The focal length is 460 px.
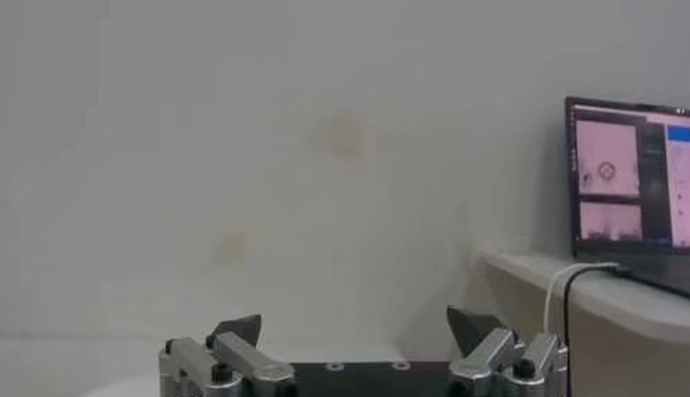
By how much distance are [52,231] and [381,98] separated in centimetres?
51.3

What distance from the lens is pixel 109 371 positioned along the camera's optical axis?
1.806 feet

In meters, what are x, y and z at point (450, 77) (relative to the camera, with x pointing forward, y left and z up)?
(0.717, -0.162, 0.186)

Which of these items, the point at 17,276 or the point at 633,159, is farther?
the point at 633,159

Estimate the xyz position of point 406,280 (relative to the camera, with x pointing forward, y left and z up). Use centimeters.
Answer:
(72.4, -9.8, -13.0)

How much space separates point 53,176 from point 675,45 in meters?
1.001

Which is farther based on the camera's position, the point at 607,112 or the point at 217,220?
the point at 607,112

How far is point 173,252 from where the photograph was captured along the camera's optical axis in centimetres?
66.0

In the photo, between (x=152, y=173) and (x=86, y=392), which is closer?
(x=86, y=392)

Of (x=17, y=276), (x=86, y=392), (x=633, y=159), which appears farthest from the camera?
(x=633, y=159)

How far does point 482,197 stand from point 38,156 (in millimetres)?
660

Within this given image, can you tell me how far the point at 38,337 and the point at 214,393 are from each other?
0.649 m

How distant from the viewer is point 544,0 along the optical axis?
0.737 metres

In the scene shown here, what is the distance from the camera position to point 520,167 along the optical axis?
746 millimetres

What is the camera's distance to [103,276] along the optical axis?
64.5cm

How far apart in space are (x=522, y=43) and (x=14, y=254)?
2.680ft

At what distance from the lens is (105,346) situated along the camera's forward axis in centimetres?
62.2

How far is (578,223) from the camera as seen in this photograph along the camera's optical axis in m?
0.683

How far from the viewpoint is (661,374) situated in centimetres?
75.5

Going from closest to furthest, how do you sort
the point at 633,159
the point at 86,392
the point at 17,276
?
the point at 86,392, the point at 17,276, the point at 633,159

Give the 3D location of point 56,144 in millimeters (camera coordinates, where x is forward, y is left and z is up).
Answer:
(632, 405, 76)

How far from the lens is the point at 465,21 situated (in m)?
0.716

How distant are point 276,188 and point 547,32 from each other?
1.625ft
